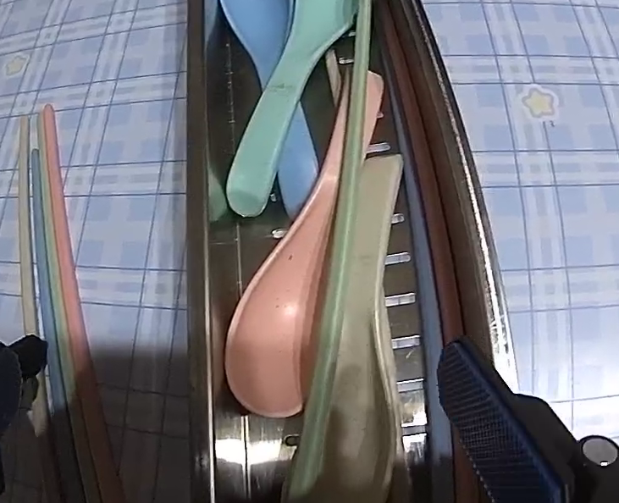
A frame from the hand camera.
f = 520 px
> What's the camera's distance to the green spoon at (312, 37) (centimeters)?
That's 21.1cm.
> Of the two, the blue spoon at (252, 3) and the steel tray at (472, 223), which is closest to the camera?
The steel tray is the nearer one.
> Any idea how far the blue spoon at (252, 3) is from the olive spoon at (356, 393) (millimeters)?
Around 181mm.
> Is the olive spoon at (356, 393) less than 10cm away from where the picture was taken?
No.
